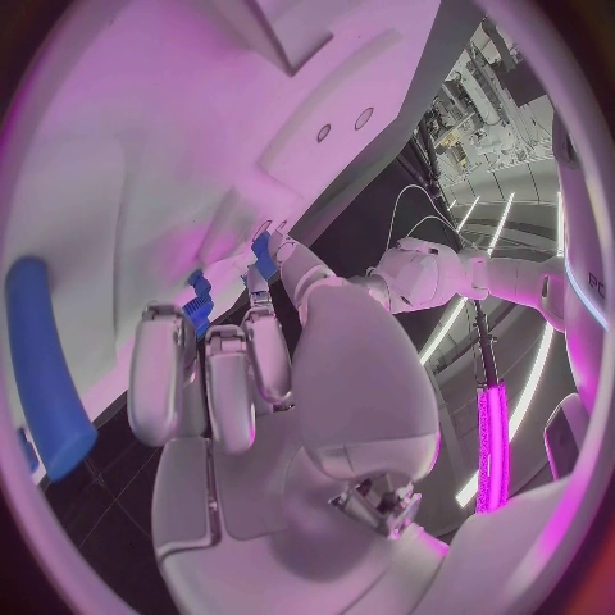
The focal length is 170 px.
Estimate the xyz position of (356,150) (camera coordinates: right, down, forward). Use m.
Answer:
(0.067, -0.154, 0.171)

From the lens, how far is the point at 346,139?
0.121 m

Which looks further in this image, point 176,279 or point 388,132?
point 388,132

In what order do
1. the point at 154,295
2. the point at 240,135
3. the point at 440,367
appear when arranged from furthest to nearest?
the point at 440,367 > the point at 154,295 > the point at 240,135

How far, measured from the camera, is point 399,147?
36.4cm

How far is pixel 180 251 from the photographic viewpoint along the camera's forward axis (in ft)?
0.289

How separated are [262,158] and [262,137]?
13mm

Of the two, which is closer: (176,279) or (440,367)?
(176,279)

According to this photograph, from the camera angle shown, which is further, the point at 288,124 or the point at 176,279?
the point at 176,279

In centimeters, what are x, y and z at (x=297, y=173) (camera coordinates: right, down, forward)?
(-0.3, -8.2, 11.7)

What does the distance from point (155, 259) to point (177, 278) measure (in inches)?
1.36

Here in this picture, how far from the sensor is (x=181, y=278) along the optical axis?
0.361 ft

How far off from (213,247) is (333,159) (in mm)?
129

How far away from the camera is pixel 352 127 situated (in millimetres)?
109

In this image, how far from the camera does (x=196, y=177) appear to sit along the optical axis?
6.1 centimetres

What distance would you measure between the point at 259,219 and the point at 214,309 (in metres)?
0.162

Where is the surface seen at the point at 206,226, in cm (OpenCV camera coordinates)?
(-6.0, -4.1, 9.4)

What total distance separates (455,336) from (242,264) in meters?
3.553

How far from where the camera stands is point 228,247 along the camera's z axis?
12.6cm

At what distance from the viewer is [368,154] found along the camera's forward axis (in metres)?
0.230

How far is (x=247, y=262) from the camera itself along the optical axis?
0.206 m

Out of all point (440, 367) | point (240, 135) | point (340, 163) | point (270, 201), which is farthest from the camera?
point (440, 367)
